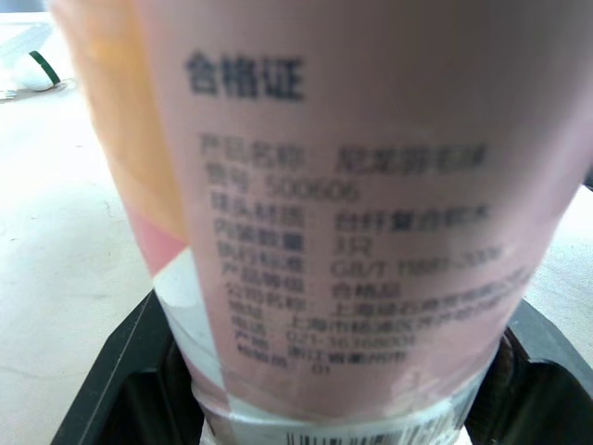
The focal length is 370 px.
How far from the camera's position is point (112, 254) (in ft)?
0.466

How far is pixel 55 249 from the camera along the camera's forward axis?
143 mm

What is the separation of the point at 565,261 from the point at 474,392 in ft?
0.306

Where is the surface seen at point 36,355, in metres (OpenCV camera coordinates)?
(-0.077, 0.039, 0.106)

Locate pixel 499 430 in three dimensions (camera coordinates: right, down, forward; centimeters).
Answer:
(3.6, 3.7, 6.4)

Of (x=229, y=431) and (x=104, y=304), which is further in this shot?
(x=104, y=304)

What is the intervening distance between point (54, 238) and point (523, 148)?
166 mm

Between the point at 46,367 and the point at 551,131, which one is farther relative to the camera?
the point at 46,367

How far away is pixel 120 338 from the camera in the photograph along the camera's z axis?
63mm

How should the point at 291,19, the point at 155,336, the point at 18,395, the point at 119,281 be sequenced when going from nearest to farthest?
the point at 291,19 < the point at 155,336 < the point at 18,395 < the point at 119,281

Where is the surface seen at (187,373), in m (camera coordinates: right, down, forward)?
(-0.020, 0.027, 0.064)

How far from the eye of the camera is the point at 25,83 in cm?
27.2

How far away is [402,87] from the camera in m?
0.038

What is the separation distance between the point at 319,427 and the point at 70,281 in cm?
11.4

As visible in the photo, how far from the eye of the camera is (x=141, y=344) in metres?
0.061

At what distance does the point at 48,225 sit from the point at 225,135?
0.490ft

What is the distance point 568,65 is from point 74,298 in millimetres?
143

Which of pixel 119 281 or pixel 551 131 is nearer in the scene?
pixel 551 131

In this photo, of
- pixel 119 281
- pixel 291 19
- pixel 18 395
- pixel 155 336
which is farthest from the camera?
pixel 119 281

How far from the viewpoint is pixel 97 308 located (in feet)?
0.398

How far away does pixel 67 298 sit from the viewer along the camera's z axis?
12.4cm

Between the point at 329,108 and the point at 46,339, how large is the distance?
118 millimetres

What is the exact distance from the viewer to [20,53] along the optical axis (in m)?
0.271
